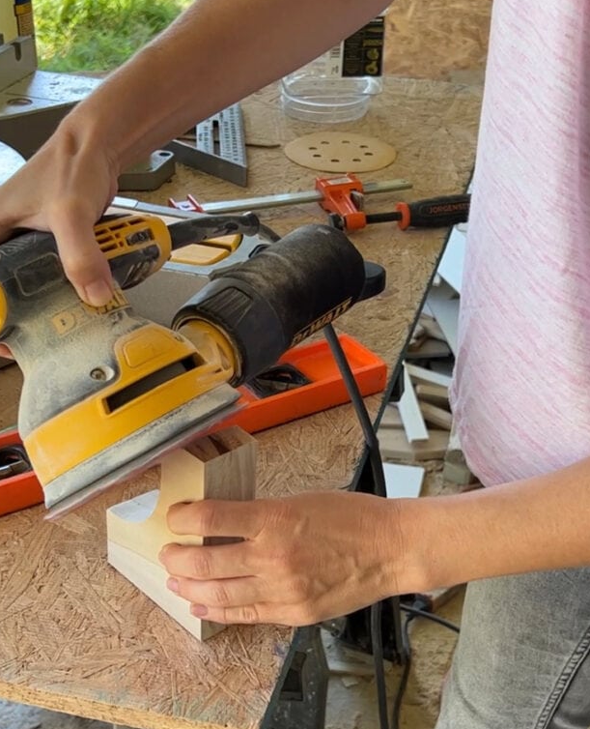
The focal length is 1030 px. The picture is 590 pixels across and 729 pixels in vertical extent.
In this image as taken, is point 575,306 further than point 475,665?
No

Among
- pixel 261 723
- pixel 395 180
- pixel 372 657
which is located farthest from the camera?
pixel 372 657

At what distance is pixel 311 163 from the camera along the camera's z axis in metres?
1.41

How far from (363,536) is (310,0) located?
47 cm

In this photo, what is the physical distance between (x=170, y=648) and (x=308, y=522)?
0.48 ft

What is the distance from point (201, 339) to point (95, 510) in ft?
0.68

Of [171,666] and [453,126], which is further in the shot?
[453,126]

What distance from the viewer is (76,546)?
816 mm

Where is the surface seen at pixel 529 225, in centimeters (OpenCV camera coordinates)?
(17, -10, 75)

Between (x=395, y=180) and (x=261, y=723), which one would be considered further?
(x=395, y=180)

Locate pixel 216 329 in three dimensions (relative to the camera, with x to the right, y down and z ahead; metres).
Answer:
(-0.06, -0.03, 0.74)

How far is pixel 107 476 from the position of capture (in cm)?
65

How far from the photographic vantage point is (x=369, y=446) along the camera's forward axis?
919 millimetres

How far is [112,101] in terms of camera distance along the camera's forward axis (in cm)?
80

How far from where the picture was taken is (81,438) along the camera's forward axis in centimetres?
66

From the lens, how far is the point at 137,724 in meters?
0.68

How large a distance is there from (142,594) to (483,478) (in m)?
0.31

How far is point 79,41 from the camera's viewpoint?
3958 mm

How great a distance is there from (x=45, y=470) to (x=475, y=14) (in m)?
1.85

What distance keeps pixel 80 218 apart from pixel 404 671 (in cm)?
119

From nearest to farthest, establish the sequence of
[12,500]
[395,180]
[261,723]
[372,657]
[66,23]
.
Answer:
[261,723], [12,500], [395,180], [372,657], [66,23]

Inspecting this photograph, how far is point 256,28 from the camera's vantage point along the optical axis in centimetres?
86

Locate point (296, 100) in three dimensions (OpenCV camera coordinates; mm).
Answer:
(3, -400, 1579)
